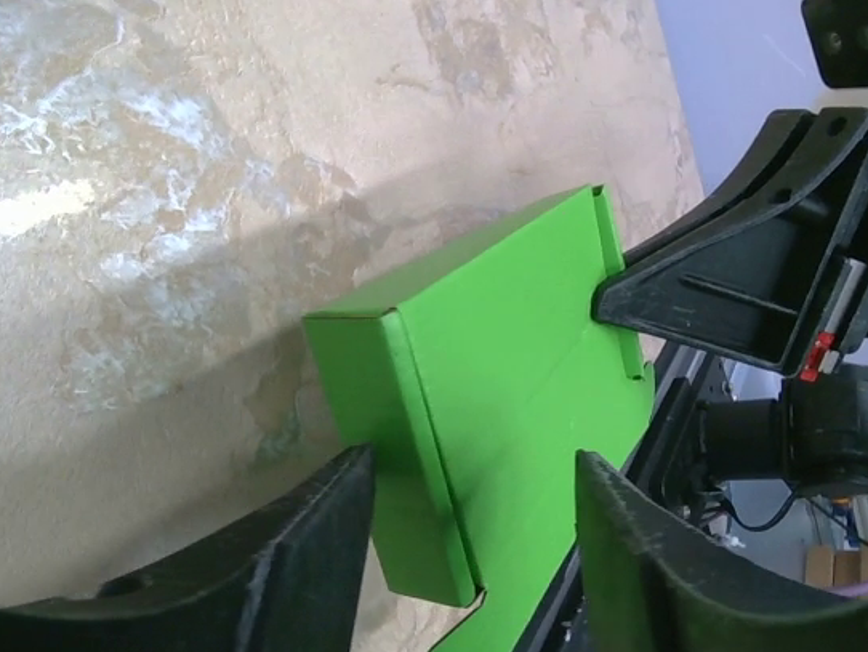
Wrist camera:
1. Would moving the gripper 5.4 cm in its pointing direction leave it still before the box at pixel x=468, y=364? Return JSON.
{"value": false}
